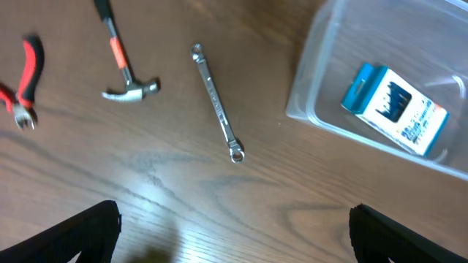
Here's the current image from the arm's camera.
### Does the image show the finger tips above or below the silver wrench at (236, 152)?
Below

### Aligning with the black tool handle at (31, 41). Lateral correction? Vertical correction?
Left: 24.1 cm and up: 4.6 cm

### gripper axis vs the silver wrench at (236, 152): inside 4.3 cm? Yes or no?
No

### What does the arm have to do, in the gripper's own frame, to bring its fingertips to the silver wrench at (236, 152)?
Right: 0.2 cm, down: 9.5 cm and forward: 20.7 cm

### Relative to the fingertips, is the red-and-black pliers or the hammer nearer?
The hammer

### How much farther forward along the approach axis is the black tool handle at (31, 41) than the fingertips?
About 22.6 cm

